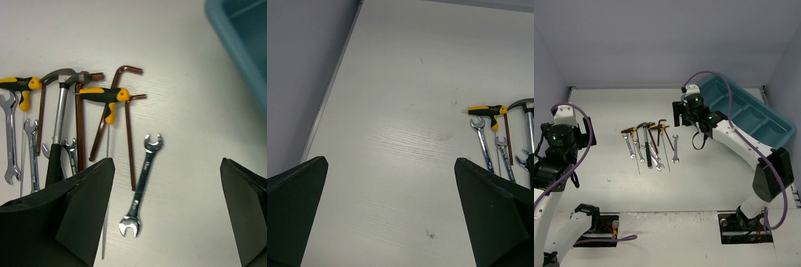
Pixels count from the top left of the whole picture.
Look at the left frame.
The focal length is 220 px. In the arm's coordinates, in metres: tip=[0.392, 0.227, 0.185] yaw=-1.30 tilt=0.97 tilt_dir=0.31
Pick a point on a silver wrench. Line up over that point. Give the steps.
Silver wrench: at (142, 186)
Where the gripper would land: (175, 160)
Error right in the picture ≈ -0.051 m
Error up in the picture ≈ -0.038 m
Picture right, in the arm's axes = (cos(yaw), sin(yaw)) = (cos(-1.30), sin(-1.30)) = (0.267, -0.964)
Picture up, in the arm's axes = (-sin(yaw), cos(yaw)) = (0.964, 0.267)
Move = error right × picture right + error up × picture up = -0.051 × (0.267, -0.964) + (-0.038) × (0.964, 0.267) = (-0.050, 0.039) m
Target = tip + move = (0.392, 0.227) + (-0.050, 0.039) = (0.342, 0.266) m
Length of the move = √((-0.050)² + 0.039²) = 0.063 m
Lined up before moving (within 0.02 m)? 0.063 ≥ 0.02, so no
